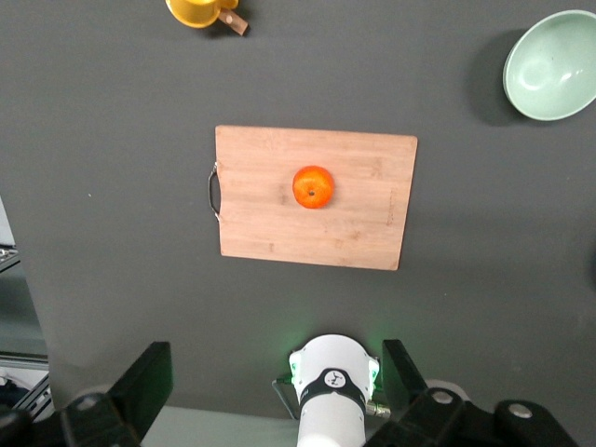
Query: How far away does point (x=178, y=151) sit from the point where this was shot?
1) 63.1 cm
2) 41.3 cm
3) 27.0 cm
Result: 1
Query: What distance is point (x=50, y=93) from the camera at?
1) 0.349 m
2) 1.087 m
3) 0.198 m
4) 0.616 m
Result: 4
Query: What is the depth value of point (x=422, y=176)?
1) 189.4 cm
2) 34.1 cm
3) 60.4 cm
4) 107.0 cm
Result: 3
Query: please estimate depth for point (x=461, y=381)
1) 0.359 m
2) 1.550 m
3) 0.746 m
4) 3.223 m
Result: 3
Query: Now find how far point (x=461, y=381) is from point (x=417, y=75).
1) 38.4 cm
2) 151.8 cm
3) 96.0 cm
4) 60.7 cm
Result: 4
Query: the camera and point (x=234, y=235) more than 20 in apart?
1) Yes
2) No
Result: 1
